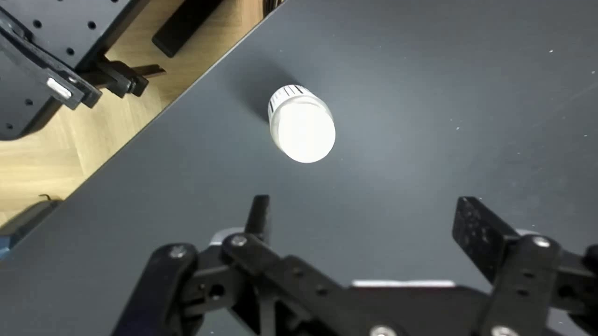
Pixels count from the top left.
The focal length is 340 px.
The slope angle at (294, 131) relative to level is 14 degrees.
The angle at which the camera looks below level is 70 degrees.
